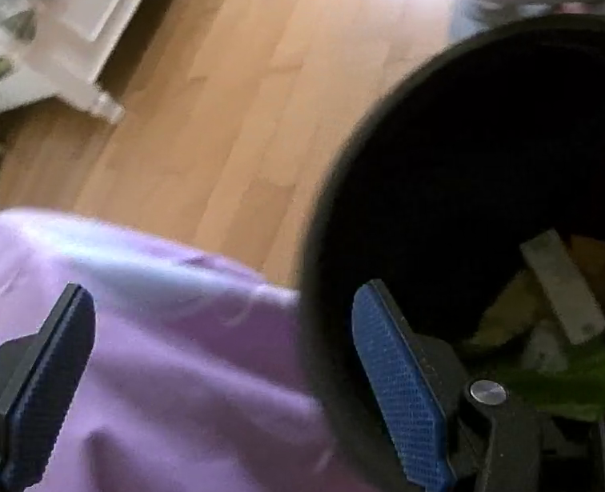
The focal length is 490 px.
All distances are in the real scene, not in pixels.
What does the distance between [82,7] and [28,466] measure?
1790mm

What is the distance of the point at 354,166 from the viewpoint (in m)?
0.333

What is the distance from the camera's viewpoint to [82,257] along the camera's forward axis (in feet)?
1.016

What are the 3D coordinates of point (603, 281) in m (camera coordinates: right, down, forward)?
(0.288, 0.042, 0.410)

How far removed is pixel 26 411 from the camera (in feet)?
0.231

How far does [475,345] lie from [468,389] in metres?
0.408

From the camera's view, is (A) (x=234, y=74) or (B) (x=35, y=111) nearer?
(A) (x=234, y=74)

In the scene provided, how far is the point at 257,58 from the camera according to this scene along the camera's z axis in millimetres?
1283

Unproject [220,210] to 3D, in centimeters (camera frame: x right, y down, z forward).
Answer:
(-19.1, -8.4, 114.7)

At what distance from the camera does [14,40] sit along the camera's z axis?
131.3cm

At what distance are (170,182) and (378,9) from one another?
0.715 meters

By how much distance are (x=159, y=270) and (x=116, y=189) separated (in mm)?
1229

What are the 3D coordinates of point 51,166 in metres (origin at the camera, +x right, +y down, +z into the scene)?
(-1.065, -0.326, 1.904)

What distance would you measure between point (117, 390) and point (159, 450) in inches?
1.65

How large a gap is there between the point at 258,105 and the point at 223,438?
3.359 feet

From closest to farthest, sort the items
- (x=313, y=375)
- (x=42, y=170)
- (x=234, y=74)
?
(x=313, y=375) → (x=234, y=74) → (x=42, y=170)

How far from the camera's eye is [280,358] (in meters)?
0.441

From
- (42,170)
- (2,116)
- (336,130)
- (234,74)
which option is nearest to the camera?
(336,130)

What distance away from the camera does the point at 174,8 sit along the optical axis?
1.731 m

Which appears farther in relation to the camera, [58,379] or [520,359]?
[520,359]

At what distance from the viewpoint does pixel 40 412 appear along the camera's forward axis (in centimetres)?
7.6

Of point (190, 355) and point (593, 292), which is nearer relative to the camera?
point (190, 355)

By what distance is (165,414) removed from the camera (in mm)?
274
